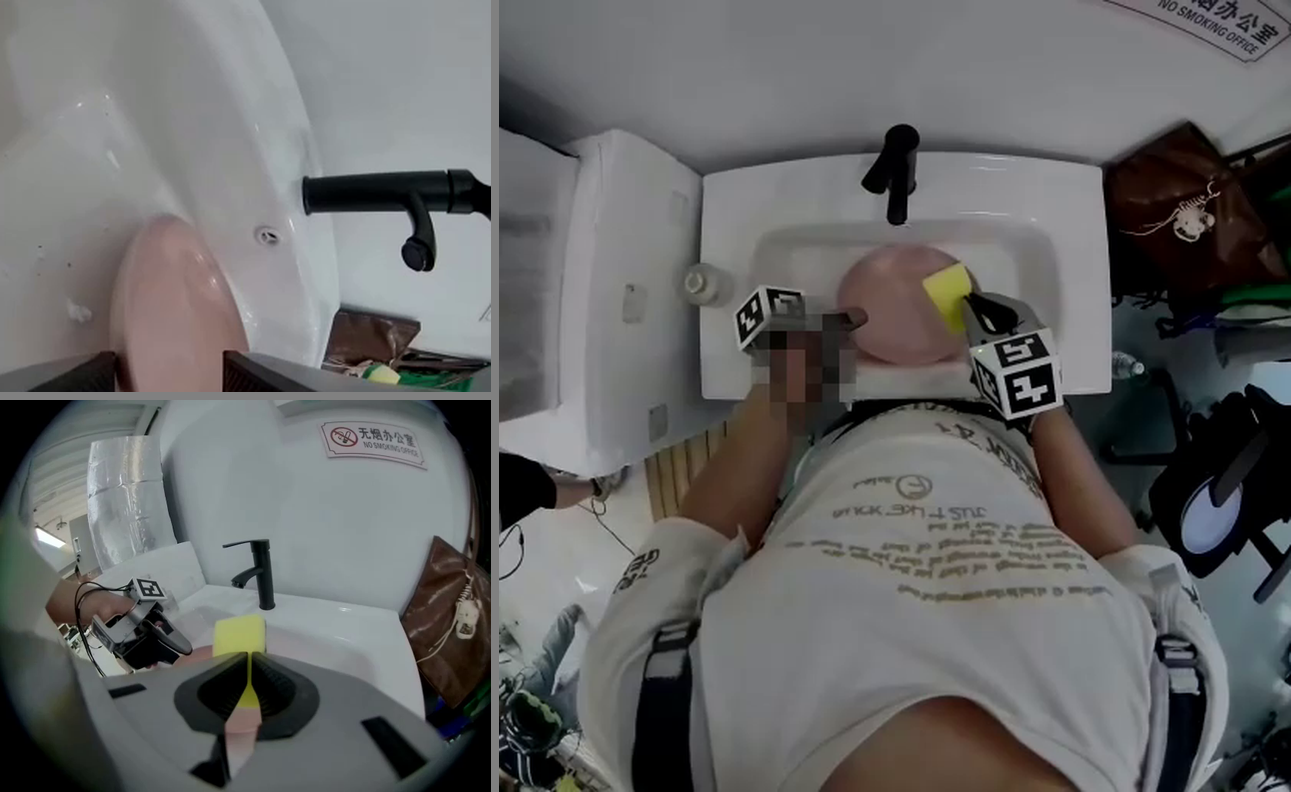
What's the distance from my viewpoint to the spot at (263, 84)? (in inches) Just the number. 8.1
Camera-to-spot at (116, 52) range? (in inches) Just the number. 5.9
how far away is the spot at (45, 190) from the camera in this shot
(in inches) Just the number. 4.9
